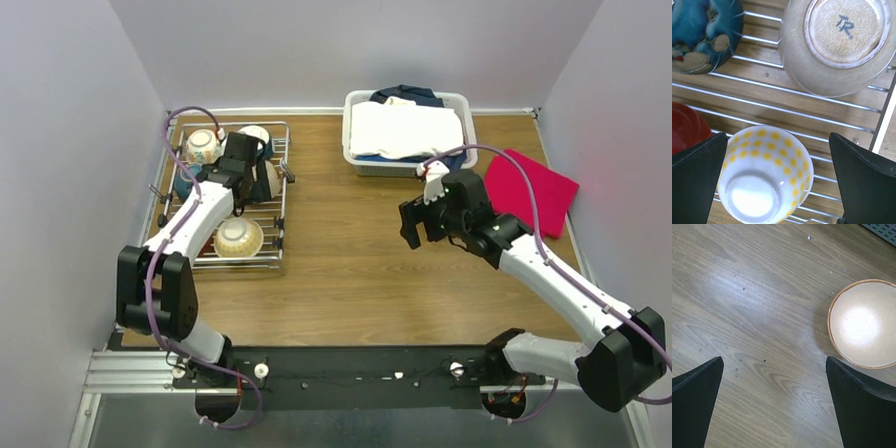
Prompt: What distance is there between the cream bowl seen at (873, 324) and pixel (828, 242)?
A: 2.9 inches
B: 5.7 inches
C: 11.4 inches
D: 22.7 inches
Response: B: 5.7 inches

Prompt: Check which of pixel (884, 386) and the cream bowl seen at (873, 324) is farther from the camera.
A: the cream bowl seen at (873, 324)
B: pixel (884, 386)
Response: A: the cream bowl seen at (873, 324)

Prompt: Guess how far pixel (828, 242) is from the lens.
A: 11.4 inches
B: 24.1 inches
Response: A: 11.4 inches

